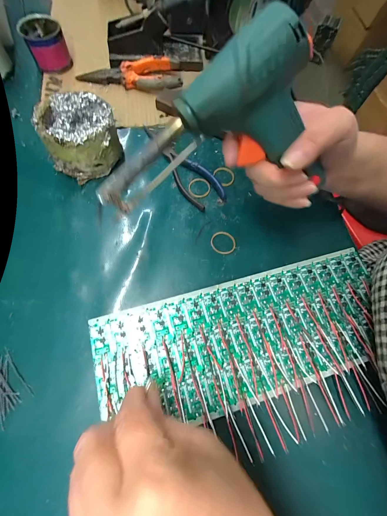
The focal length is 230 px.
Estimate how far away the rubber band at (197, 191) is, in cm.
31.0
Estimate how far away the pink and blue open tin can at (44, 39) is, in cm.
34.3
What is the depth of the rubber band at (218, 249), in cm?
28.1
